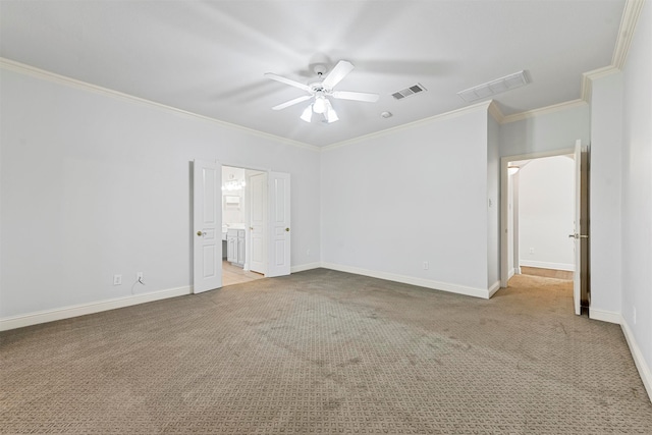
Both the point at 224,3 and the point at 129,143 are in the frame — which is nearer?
the point at 224,3

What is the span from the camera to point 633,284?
2.51 meters

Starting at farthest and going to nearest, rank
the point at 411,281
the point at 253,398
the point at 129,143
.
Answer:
the point at 411,281, the point at 129,143, the point at 253,398

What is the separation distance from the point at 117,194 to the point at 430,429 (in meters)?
4.28

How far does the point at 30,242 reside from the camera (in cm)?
312

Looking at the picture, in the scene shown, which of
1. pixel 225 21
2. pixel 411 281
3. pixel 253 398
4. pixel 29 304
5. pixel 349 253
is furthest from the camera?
pixel 349 253

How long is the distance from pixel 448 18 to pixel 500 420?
9.65 ft

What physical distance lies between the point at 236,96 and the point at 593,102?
14.3 ft

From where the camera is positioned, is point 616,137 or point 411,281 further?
point 411,281

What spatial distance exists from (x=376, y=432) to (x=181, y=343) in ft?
6.60

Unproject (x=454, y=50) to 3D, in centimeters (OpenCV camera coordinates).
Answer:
(127, -165, 277)

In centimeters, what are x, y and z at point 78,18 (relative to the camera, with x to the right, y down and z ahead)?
(-206, -165, 233)

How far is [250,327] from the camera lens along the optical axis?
123 inches

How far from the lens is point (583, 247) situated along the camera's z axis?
3.78m

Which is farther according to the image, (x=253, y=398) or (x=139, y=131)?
(x=139, y=131)

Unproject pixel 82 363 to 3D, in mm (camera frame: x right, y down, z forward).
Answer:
(-2044, 1220, 2350)

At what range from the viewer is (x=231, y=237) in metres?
6.99

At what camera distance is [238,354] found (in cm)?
251

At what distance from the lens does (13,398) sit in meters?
1.89

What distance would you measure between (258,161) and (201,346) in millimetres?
3608

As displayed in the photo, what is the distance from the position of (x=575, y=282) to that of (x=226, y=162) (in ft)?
17.6

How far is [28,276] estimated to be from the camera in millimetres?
3100

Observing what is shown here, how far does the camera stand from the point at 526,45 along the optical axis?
2.69m
